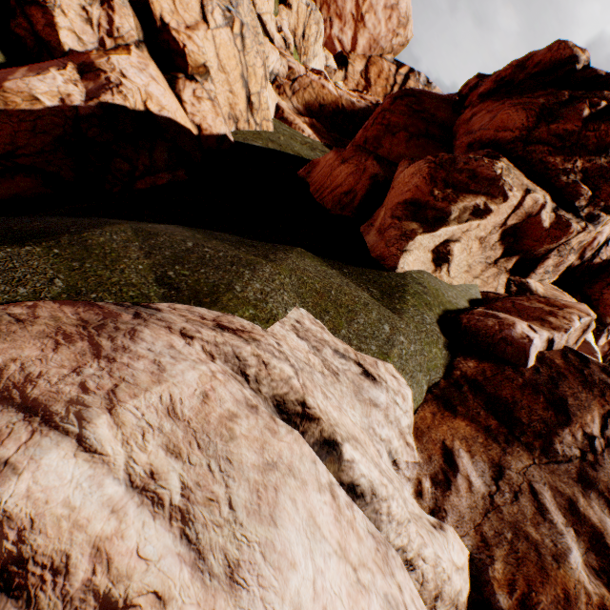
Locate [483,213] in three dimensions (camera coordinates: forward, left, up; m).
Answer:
(7.00, -4.10, 2.11)

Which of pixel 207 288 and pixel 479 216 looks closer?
pixel 207 288

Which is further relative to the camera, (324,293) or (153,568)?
(324,293)

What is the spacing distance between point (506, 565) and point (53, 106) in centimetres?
1738

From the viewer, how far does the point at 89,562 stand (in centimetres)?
117

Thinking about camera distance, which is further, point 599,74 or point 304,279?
point 599,74

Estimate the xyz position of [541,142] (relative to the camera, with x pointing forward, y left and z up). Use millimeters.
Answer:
(7691, -5973, 4098)

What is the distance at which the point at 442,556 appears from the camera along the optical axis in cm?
272

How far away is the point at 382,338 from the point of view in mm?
4441

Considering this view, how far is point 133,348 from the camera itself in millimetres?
2264

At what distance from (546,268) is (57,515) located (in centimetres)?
1152

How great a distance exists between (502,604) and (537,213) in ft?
25.8

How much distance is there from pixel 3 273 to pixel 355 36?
66341 millimetres

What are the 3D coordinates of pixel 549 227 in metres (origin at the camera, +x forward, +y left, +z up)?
(7.78, -6.24, 1.98)

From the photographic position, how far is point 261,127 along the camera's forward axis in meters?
23.3

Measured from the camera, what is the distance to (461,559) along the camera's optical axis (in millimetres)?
2920

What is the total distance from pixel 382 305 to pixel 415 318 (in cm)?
56

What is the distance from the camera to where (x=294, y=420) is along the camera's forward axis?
2492mm

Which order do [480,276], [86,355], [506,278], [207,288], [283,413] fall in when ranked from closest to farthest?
[86,355] → [283,413] → [207,288] → [480,276] → [506,278]

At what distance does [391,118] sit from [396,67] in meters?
56.1

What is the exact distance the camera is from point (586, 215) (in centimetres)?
809

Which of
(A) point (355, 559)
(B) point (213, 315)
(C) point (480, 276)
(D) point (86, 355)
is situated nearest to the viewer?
(A) point (355, 559)

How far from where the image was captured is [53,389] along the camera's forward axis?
5.65 feet
